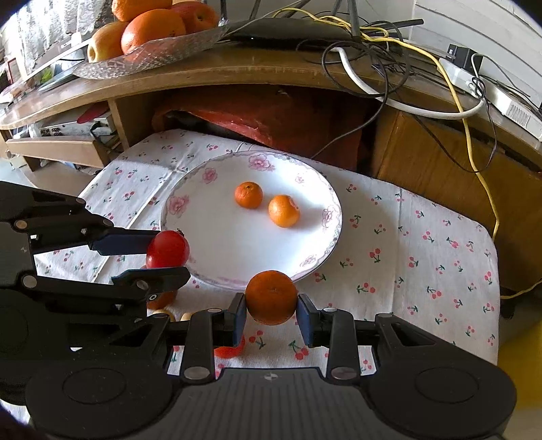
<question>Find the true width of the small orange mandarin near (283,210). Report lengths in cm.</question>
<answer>2.9 centimetres</answer>
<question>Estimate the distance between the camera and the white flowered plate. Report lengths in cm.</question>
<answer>25.5 centimetres</answer>
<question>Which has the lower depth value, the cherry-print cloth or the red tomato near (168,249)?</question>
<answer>the red tomato</answer>
